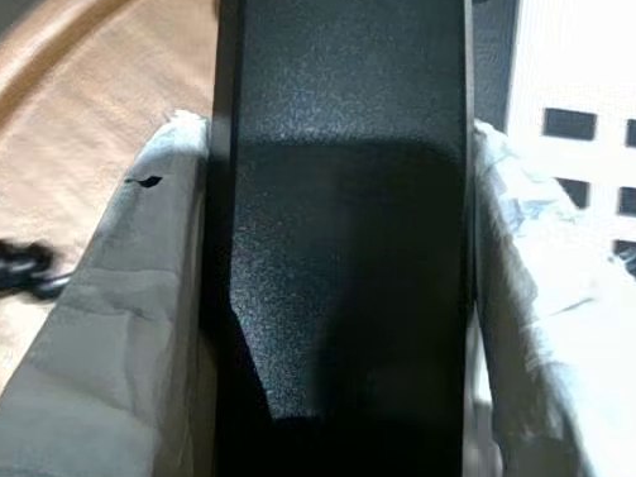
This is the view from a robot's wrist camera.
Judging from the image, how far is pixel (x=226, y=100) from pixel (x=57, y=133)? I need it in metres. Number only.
0.172

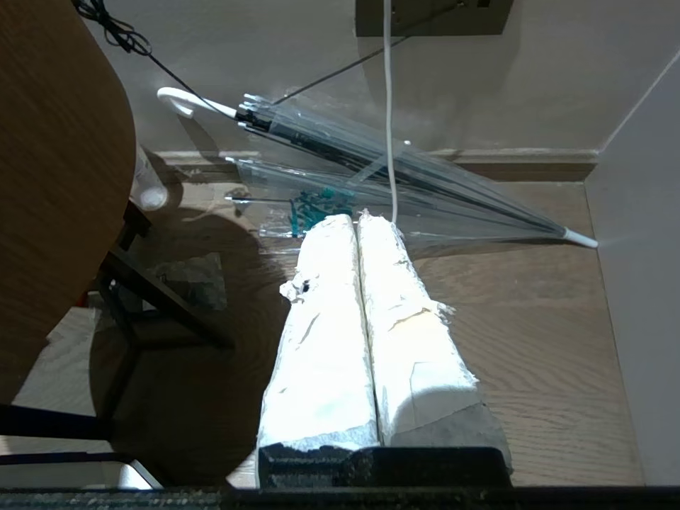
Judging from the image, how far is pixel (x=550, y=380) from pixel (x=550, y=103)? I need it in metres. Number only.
0.408

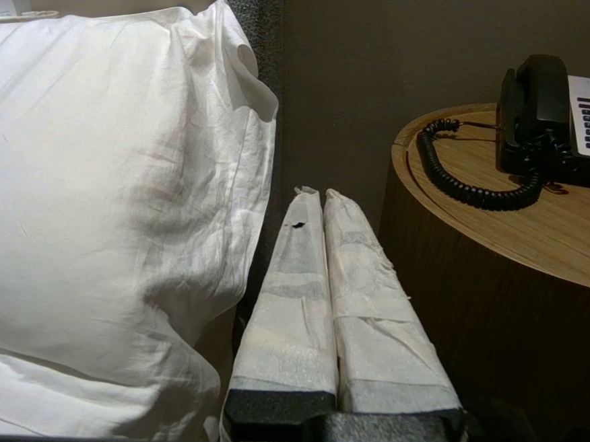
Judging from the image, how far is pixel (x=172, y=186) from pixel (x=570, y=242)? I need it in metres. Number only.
0.328

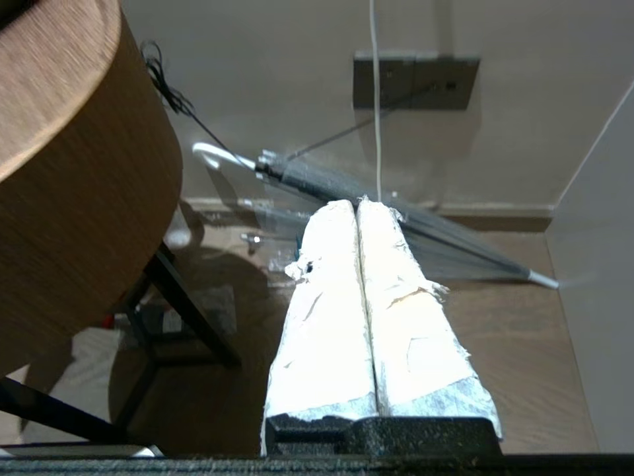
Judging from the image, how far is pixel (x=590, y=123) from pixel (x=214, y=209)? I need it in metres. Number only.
0.705

